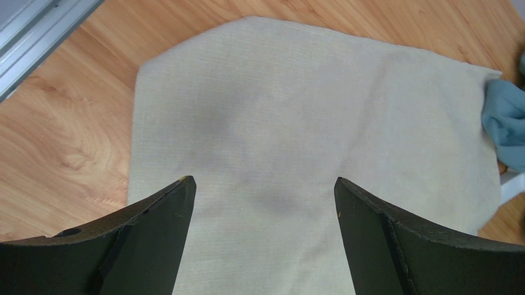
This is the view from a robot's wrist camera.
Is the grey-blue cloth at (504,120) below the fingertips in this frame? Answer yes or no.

No.

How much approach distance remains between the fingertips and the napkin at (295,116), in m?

Around 0.134 metres.

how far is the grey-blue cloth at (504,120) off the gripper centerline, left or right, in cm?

33.6 centimetres right.

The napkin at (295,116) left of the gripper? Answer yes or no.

No.

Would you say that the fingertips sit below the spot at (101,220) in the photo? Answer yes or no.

No.

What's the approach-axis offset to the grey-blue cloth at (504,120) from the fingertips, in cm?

Around 19.3 centimetres.

